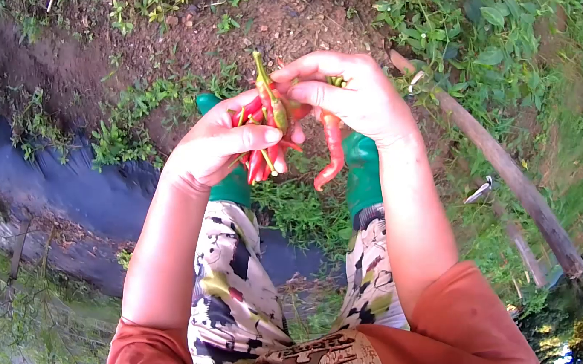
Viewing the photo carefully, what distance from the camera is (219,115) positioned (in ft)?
0.79

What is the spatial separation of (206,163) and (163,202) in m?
0.06

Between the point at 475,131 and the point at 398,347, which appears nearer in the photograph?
the point at 398,347

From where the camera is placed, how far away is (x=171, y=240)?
242 mm

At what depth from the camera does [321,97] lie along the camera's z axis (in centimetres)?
21.8

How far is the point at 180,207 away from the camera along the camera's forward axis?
24.8cm

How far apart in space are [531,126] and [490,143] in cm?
101.6

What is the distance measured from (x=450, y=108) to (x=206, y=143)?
1.196ft

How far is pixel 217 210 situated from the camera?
53.6 centimetres

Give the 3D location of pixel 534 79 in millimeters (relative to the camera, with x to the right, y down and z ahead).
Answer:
(427, -182, 283)

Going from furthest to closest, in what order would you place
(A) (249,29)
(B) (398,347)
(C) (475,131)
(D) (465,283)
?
(A) (249,29) > (C) (475,131) > (D) (465,283) > (B) (398,347)

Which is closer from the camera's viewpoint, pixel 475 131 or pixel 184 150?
pixel 184 150

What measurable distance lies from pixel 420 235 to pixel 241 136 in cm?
21.0

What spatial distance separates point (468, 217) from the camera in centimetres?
69.3

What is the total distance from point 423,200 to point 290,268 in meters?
0.96

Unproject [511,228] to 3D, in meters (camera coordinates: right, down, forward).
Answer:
(0.597, 0.126, 0.518)

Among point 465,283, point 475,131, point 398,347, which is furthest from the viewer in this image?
point 475,131

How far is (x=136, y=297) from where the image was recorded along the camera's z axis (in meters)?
0.23

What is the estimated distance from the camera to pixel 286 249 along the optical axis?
1.06 meters

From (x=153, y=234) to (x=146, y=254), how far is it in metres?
0.02

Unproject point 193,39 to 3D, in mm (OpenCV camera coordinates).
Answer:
(-225, -322, 503)

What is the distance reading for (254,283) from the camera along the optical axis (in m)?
0.47
